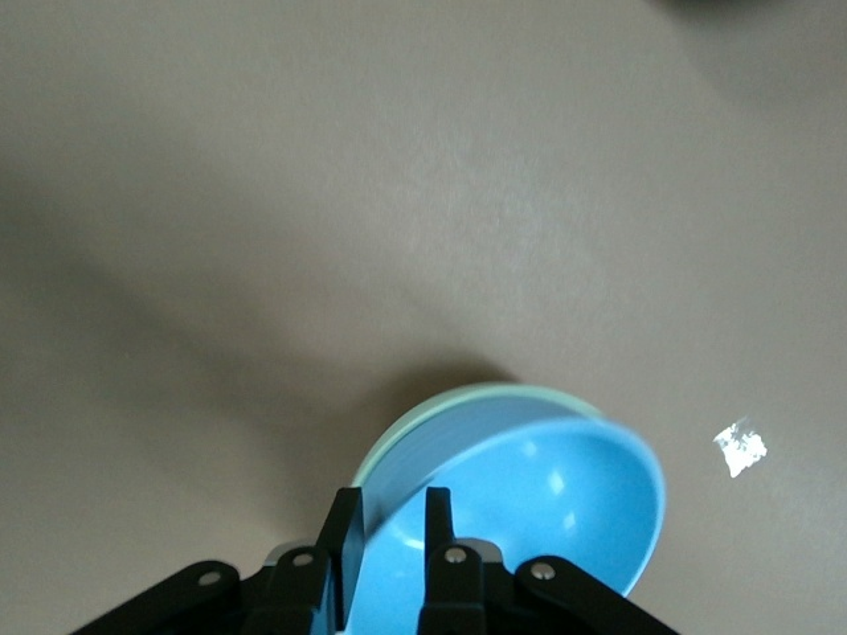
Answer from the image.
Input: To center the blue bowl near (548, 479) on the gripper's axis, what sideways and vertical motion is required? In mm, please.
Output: 68 mm right, 20 mm down
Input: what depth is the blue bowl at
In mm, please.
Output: Approx. 246 mm
